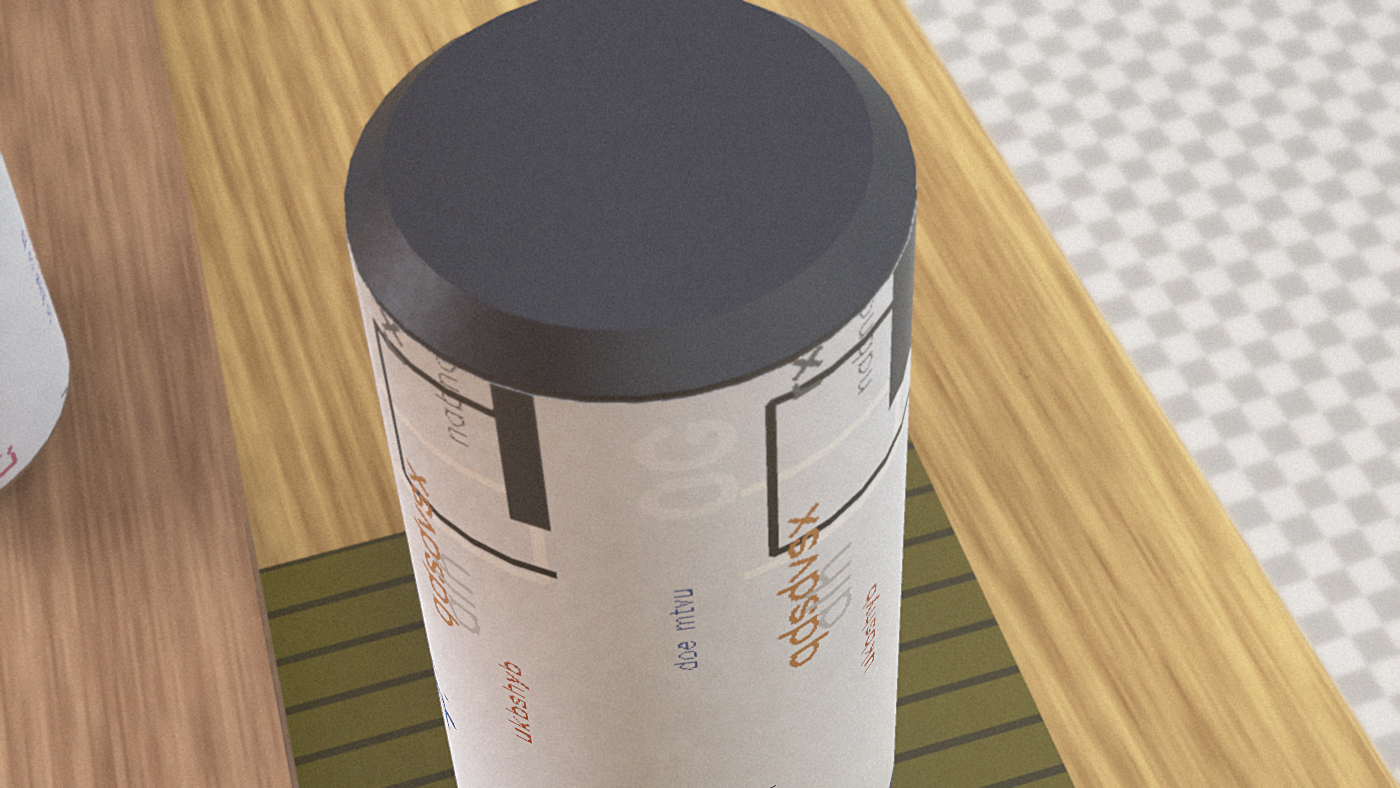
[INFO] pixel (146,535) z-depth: 14.0 in.
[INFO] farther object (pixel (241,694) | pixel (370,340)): Pixel (241,694).
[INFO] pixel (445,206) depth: 9.0 in.
